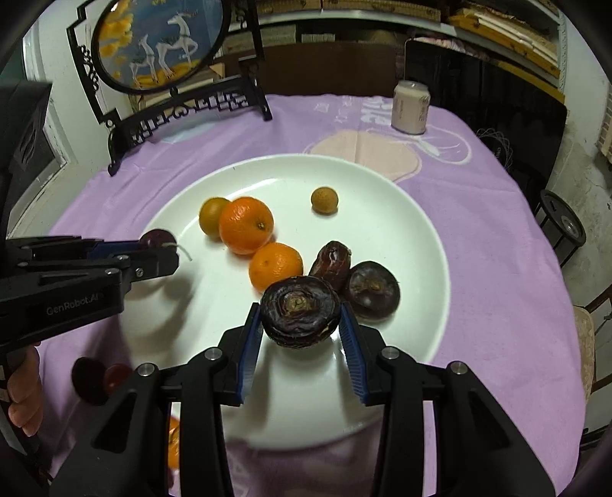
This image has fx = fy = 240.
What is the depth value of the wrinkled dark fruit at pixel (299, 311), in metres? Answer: Depth: 0.109 metres.
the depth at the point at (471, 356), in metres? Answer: The point at (471, 356) sits about 0.126 metres away.
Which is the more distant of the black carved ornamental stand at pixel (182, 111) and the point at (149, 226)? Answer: Probably the black carved ornamental stand at pixel (182, 111).
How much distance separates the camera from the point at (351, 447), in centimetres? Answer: Approximately 10.4 centimetres.
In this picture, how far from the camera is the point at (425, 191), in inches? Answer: 9.3 inches or so.
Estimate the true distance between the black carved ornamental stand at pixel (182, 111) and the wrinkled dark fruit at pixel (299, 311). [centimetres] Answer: 52.3 centimetres
